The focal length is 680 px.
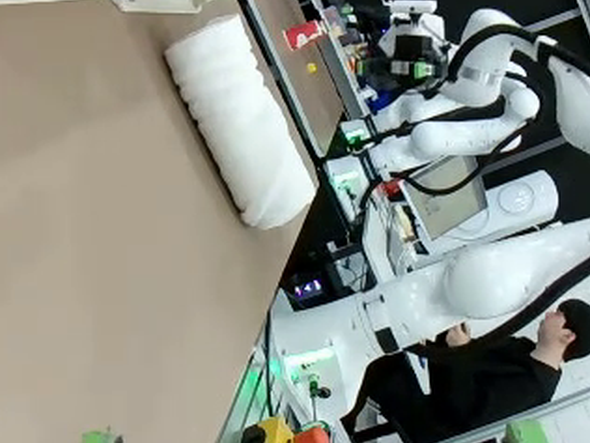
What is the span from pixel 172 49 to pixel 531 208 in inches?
165.79

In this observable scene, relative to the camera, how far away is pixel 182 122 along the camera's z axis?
0.632 meters

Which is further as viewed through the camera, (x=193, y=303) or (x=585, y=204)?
(x=585, y=204)

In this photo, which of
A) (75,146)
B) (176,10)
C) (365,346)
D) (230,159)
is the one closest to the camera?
(75,146)

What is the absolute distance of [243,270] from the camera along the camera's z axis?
0.629 metres

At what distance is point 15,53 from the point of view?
1.276 ft

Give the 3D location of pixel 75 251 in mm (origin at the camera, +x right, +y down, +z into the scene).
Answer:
(-126, 16, 376)

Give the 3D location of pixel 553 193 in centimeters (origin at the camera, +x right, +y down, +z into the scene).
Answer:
(177.4, -20.5, 442.3)

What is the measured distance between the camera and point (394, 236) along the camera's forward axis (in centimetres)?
278.7

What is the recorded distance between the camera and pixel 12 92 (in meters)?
0.371

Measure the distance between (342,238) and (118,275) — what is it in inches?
65.96

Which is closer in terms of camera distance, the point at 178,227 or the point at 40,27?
the point at 40,27

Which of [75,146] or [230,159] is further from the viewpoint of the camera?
[230,159]

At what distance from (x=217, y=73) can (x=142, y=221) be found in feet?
0.707

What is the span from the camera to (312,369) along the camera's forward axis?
1016mm

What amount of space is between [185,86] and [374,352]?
1.833 ft

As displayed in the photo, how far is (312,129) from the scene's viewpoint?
6.819 ft

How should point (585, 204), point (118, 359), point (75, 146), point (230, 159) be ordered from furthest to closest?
point (585, 204), point (230, 159), point (75, 146), point (118, 359)

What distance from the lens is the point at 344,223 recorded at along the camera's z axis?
204.9cm

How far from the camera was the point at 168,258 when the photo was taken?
0.486 m

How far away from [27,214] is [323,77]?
260.1 cm

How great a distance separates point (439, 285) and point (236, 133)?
0.487 meters

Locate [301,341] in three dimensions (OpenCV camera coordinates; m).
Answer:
(0.010, 0.183, 1.029)
